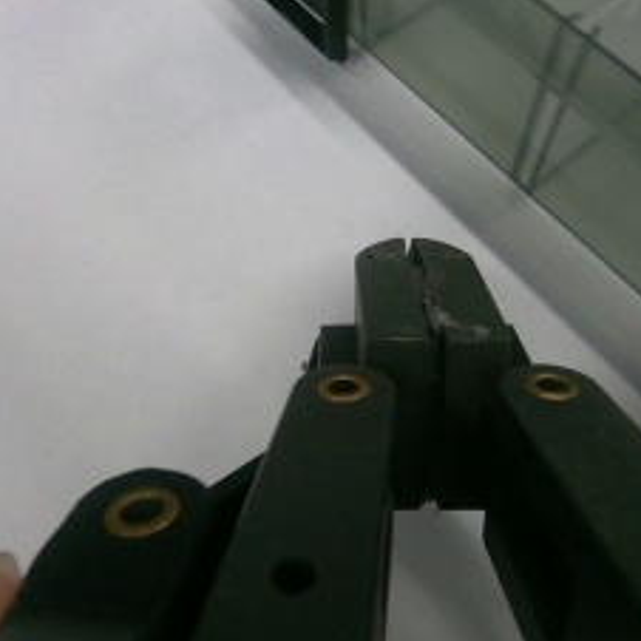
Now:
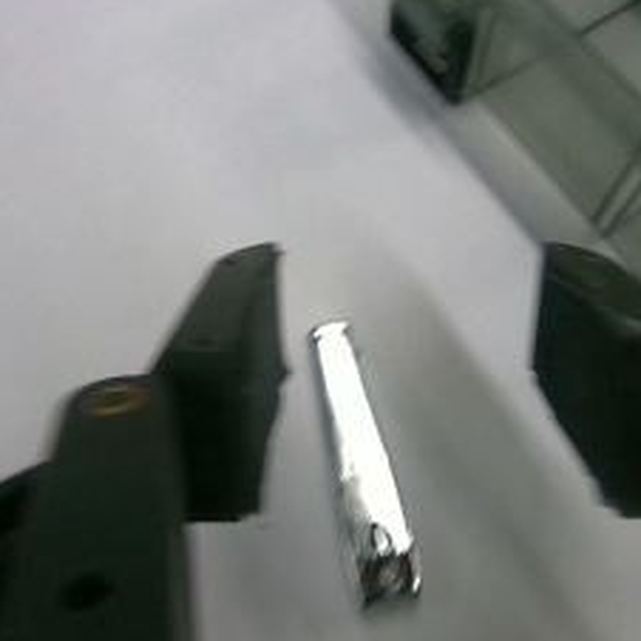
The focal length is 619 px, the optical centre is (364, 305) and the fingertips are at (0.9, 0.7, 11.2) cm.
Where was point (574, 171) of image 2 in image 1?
[479, 116]
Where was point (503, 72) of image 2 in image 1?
[396, 19]
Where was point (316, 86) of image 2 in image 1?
[181, 57]
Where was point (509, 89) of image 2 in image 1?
[401, 34]
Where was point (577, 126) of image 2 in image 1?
[474, 56]
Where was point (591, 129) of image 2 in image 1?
[489, 55]
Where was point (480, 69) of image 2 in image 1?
[363, 15]
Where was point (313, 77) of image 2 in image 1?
[178, 48]
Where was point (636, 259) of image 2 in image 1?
[569, 215]
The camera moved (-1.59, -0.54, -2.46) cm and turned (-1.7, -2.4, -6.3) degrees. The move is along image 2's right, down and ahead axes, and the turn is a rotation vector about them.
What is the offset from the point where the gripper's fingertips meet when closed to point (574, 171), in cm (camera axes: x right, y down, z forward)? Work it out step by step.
In image 1: (479, 116)
Lens distortion: small
Without the rotation = (479, 116) rotated by (1.7, 2.4, 6.3) degrees = (529, 109)
Disparity in y = 109 - 171 = -62 px
Pixels from centre = 109 - 305 = -196 px
Depth = (focal length × move down - pixels from centre × move ahead) / disparity = (619 × (-0.54) - (-196) × (-2.46)) / (-62) = (-334.26 - 482.16) / (-62) = -816.42 / (-62) = 13.2 cm
Right of the camera = (x - centre x) × depth / focal length = (574 - 364) × 13.2 / 619 = 4.5 cm
Down from the camera = (y - centre y) × depth / focal length = (171 - 305) × 13.2 / 619 = -2.9 cm
From the fingertips = (right, down, depth) - fingertips = (4.5, -2.9, 13.2) - (0.9, 0.7, 11.2) = (3.6, -3.6, 2.0) cm
Between the fingers? no
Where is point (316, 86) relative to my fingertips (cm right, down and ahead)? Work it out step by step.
In image 1: (181, 57)
Lens distortion: small
Without the rotation = (181, 57) rotated by (1.7, 2.4, 6.3) degrees = (236, 21)
Disparity in x = 236 - 316 = -80 px
Pixels from centre = 236 - 364 = -128 px
Depth = (focal length × move right - pixels from centre × move ahead) / disparity = (619 × (-1.59) - (-128) × (-2.46)) / (-80) = (-984.21 - 314.88) / (-80) = -1299.09 / (-80) = 16.2 cm
Right of the camera = (x - centre x) × depth / focal length = (316 - 364) × 16.2 / 619 = -1.3 cm
Down from the camera = (y - centre y) × depth / focal length = (86 - 305) × 16.2 / 619 = -5.7 cm
From the fingertips = (right, down, depth) - fingertips = (-1.3, -5.7, 16.2) - (0.9, 0.7, 11.2) = (-2.2, -6.4, 5.0) cm
Between the fingers? no
